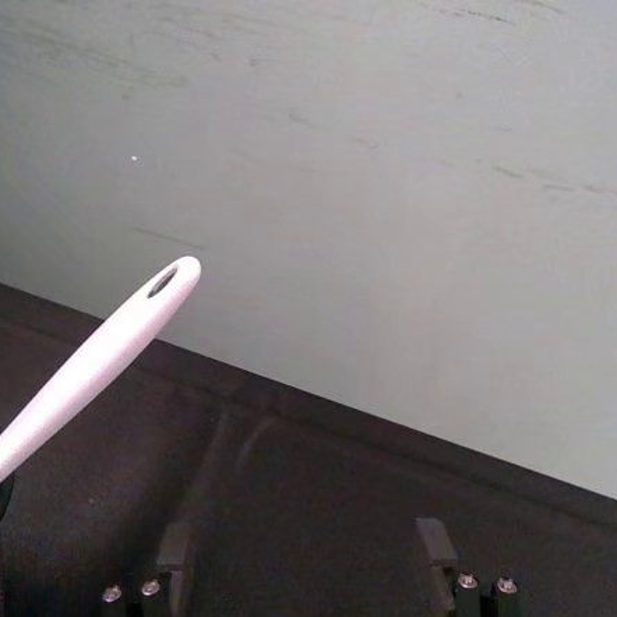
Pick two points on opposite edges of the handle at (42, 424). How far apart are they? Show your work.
Actual size ≈ 1.1 cm
Edge pixels: (25, 407), (52, 435)
Size in pixels = sqrt((52 - 25)^2 + (435 - 407)^2) = 39 px
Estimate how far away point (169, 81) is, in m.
0.634
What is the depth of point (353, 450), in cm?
35.3
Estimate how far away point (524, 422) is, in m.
0.702
